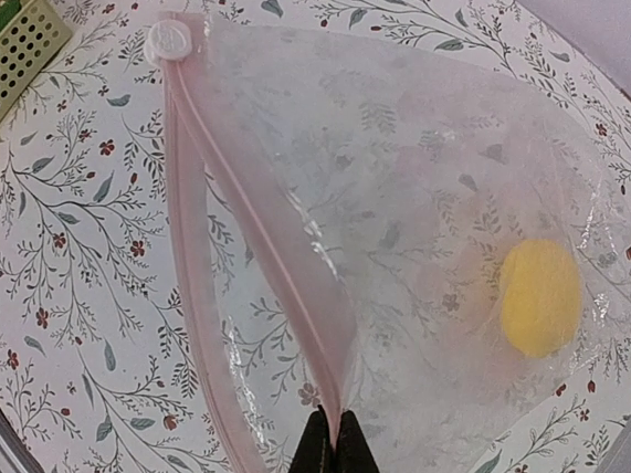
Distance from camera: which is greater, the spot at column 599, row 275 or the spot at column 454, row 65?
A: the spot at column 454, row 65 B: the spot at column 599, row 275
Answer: A
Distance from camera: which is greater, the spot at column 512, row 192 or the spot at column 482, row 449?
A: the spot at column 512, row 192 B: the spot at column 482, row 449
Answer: A
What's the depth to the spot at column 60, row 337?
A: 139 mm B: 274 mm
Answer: B
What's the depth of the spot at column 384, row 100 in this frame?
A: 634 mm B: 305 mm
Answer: B
